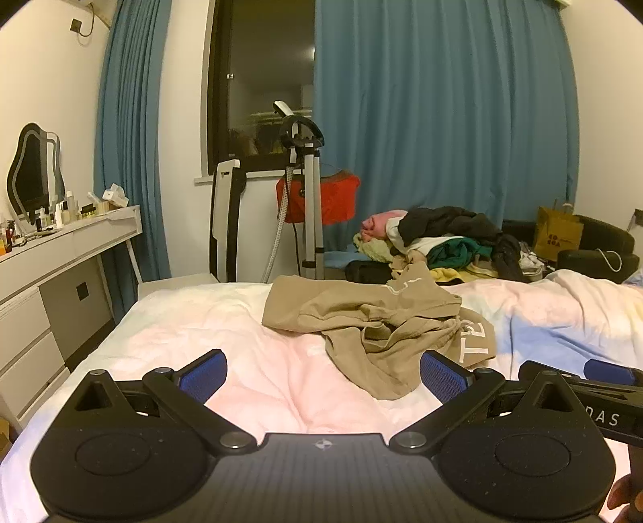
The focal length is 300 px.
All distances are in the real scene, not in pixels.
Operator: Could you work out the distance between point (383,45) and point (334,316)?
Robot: Estimated: 150.3 cm.
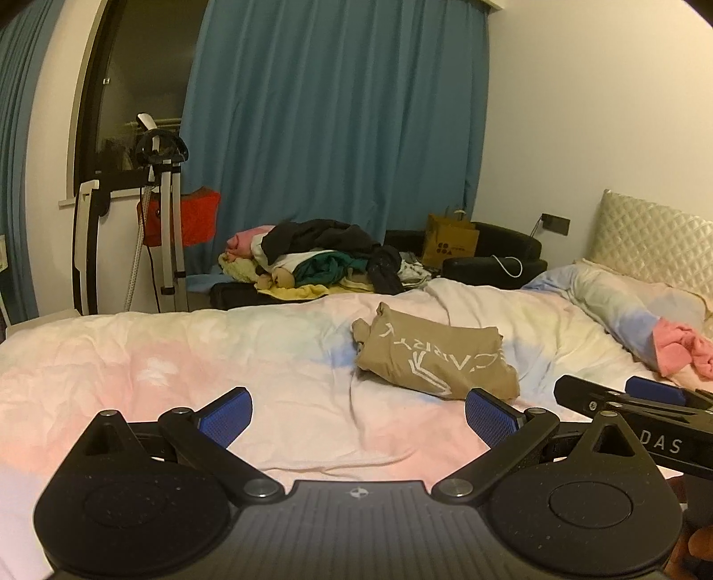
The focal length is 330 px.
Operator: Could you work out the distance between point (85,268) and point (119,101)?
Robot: Estimated: 109.8 cm.
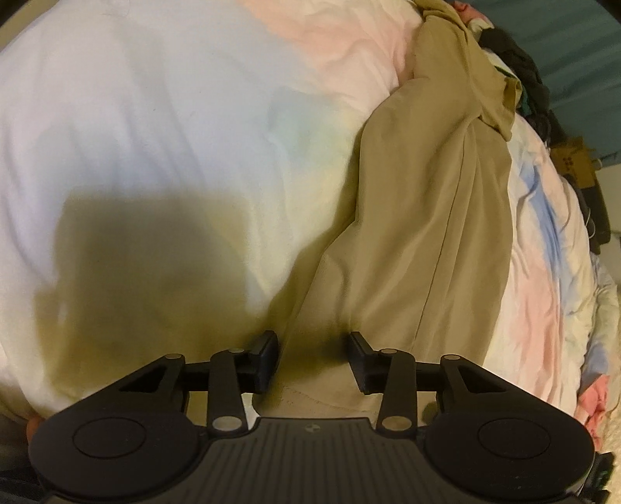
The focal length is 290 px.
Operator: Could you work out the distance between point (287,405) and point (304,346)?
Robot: Estimated: 3.4 cm.
